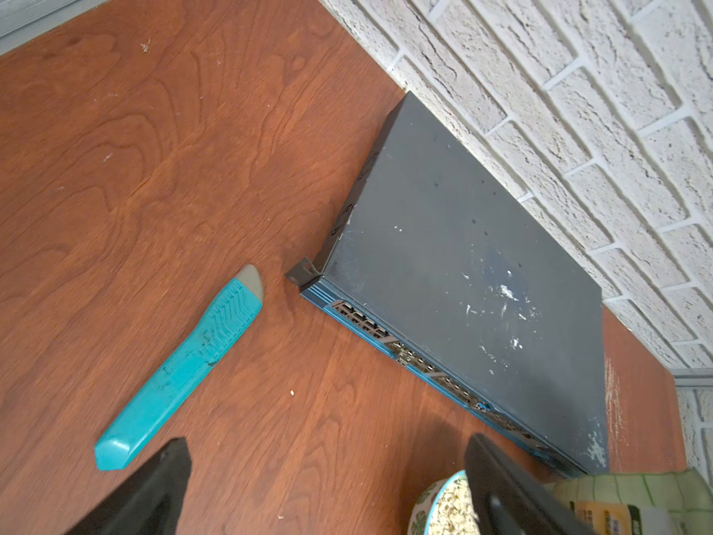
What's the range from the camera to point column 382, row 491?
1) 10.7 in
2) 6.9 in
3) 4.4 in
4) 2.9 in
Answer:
1
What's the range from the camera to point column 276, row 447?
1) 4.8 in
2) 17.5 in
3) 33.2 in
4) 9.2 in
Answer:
4
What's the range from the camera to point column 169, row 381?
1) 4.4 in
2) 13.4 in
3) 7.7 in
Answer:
3
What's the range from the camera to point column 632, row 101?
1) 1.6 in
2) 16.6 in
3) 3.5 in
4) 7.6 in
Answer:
2
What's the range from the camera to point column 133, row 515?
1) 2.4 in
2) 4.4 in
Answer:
1
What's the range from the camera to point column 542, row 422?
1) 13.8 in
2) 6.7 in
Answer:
1
